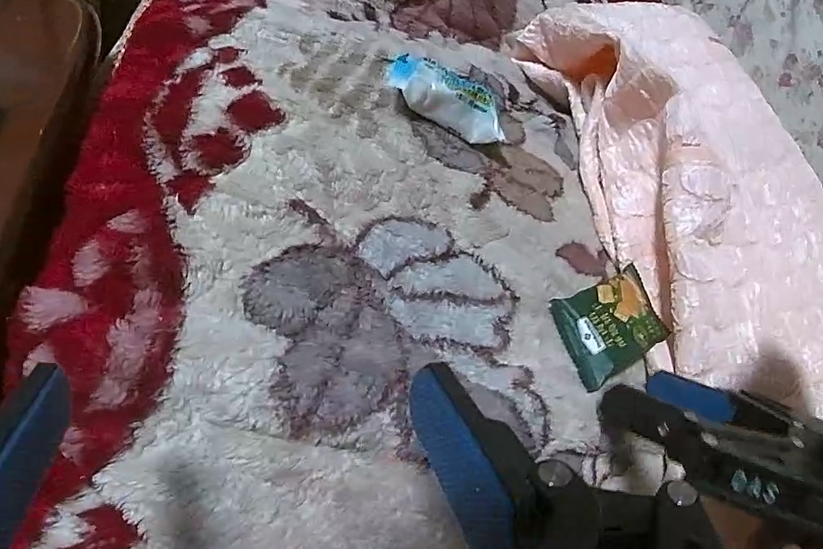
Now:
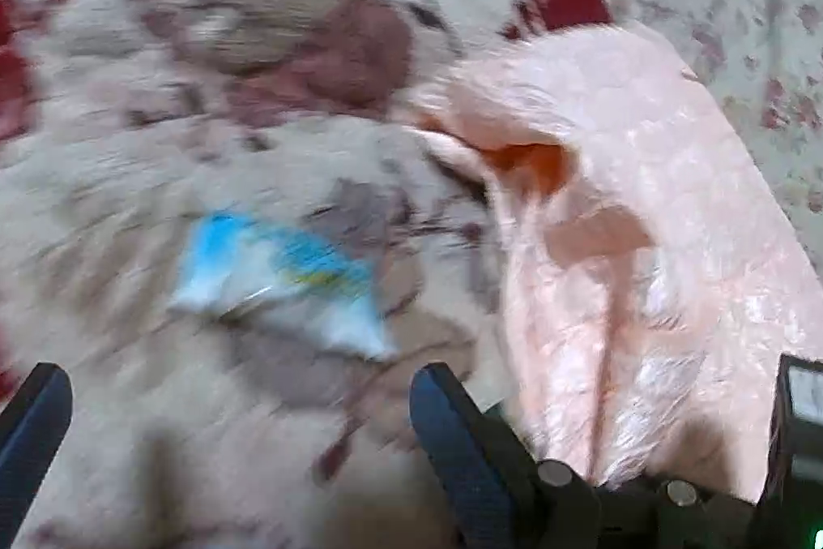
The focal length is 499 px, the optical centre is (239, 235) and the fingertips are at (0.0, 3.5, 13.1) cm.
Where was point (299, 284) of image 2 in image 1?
[456, 90]
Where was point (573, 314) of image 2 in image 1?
[630, 164]
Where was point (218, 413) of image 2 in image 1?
[407, 158]
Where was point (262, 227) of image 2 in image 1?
[433, 63]
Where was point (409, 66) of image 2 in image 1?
[514, 14]
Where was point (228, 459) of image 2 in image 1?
[417, 181]
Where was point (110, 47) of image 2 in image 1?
out of view
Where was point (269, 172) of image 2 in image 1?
[428, 50]
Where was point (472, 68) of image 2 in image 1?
[556, 12]
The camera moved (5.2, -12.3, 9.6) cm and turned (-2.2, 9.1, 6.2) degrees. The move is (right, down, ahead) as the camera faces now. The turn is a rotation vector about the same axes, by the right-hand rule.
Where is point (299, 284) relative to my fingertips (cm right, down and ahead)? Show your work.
Match in image 1: (456, 90)
Lens distortion: too large to triangulate
Depth by eye ≈ 17.9 cm
Right of the camera = (x − centre x) × depth / focal length = (299 − 239) × 17.9 / 499 = 2.2 cm
Down from the camera = (y − centre y) × depth / focal length = (284 − 235) × 17.9 / 499 = 1.8 cm
Offset = (right, down, depth) − fingertips = (2.2, 1.8, 17.9) − (0.0, 3.5, 13.1) = (2.2, -1.7, 4.8) cm
Between the fingers? no
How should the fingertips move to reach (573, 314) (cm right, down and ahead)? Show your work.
Match in image 1: (630, 164)
Lens distortion: too large to triangulate
Depth by eye ≈ 20.2 cm
Right of the camera ≈ 16.3 cm
Down from the camera ≈ 3.8 cm
Offset = (right, down, depth) − fingertips = (16.3, 3.8, 20.2) − (0.0, 3.5, 13.1) = (16.3, 0.3, 7.1) cm
Between the fingers? no
